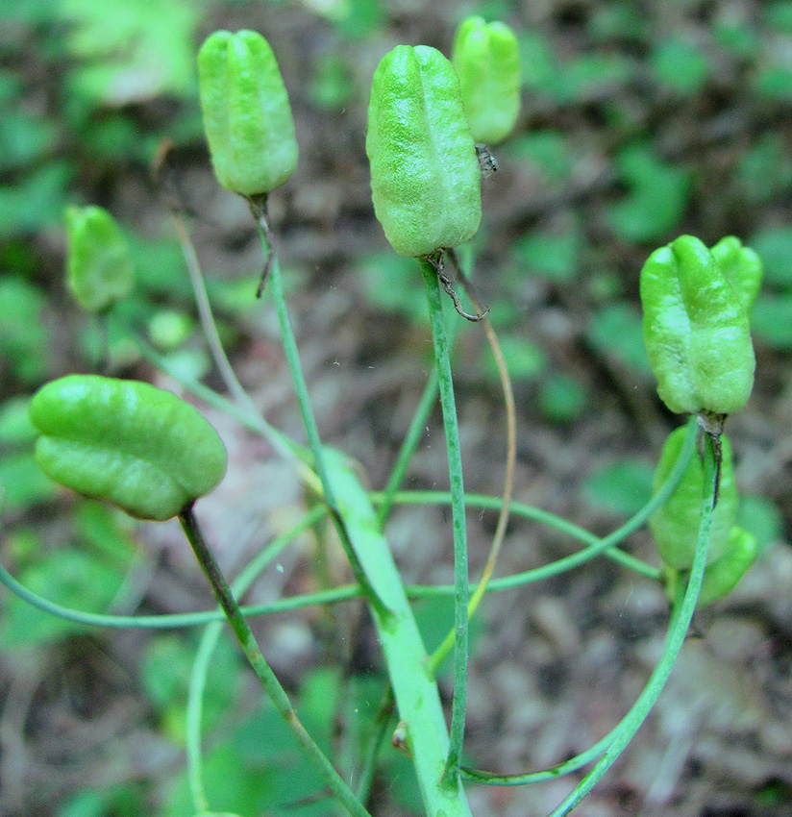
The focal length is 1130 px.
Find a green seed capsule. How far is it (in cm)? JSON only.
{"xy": [422, 153], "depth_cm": 21.1}
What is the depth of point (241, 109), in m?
0.262
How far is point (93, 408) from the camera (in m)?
0.220
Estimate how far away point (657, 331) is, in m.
0.232
